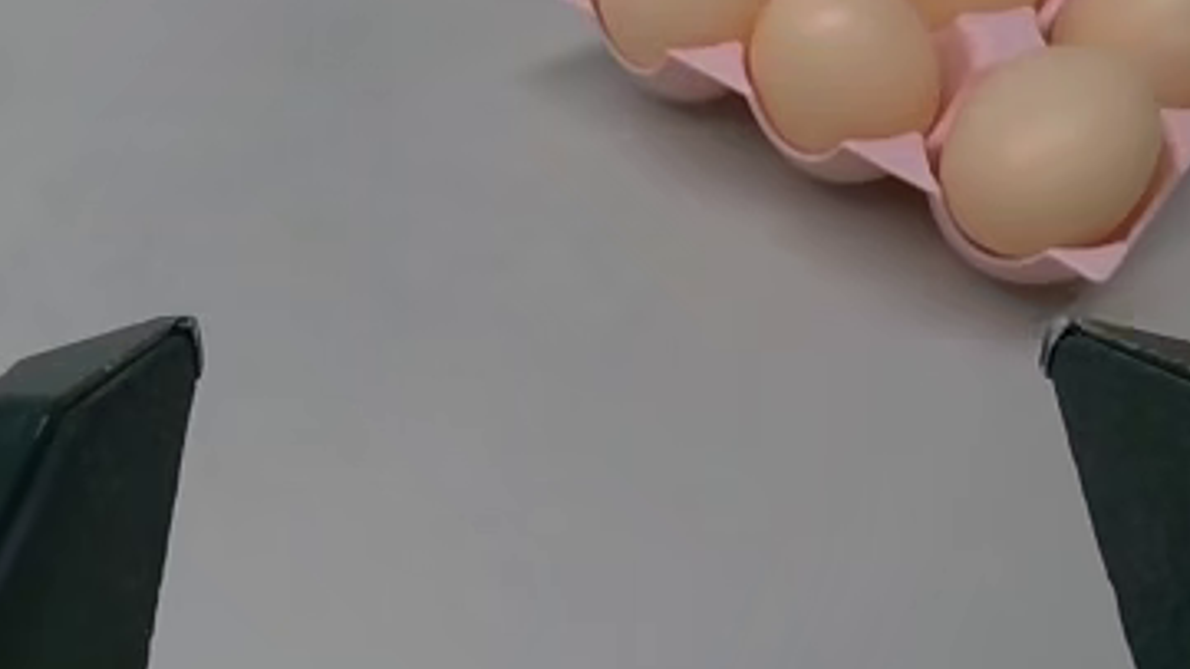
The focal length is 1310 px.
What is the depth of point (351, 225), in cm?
28.8
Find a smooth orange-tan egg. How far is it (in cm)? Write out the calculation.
Pixel: (842, 54)
Edge pixels: (754, 77), (931, 38)
Size in the image = √((931 - 754)² + (77 - 38)²) = 181 px
Real size ≈ 3.8 cm
Depth = focal length × real size / size in the image = 1310 × 3.8 / 181 = 27.5 cm
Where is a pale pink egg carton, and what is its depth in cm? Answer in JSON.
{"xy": [980, 41], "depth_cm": 27.7}
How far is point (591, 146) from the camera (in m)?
0.304
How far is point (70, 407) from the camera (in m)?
0.077
